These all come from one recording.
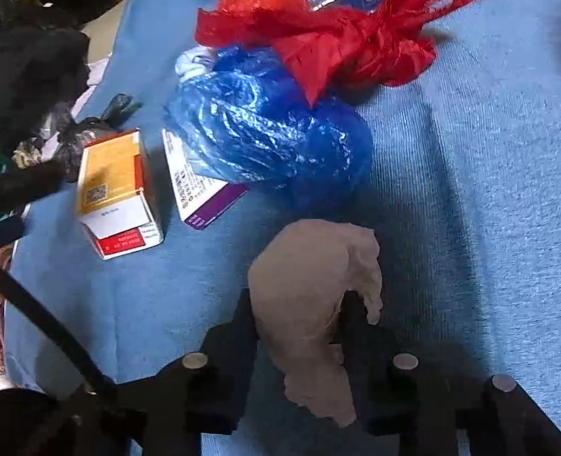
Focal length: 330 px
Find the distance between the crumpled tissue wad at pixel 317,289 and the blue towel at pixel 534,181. 4.0 inches
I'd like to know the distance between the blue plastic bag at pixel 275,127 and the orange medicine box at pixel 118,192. 4.3 inches
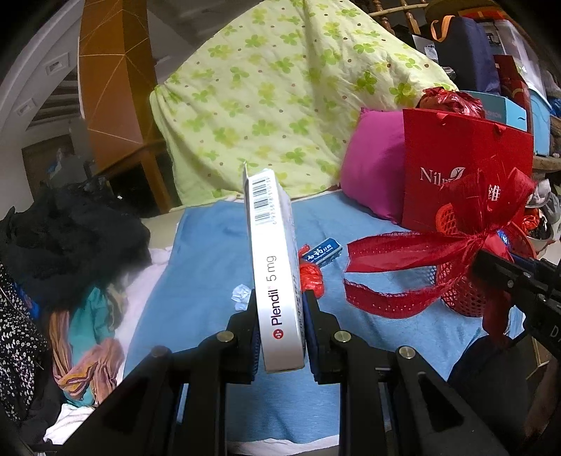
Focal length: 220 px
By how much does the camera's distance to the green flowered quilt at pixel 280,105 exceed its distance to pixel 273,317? 34.5 inches
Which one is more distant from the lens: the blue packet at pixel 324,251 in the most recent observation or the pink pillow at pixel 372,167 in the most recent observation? the pink pillow
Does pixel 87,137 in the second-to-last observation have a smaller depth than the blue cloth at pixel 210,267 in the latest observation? yes
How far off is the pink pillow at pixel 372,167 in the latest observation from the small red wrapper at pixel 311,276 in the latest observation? 15.8 inches
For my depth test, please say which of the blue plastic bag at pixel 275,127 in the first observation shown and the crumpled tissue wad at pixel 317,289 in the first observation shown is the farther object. the blue plastic bag
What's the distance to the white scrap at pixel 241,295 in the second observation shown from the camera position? 17.9 inches
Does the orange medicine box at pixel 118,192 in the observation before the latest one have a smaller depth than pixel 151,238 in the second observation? yes
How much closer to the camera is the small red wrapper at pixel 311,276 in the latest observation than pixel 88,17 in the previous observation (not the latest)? 15.5 inches
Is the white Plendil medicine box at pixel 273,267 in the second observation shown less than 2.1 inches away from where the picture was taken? no
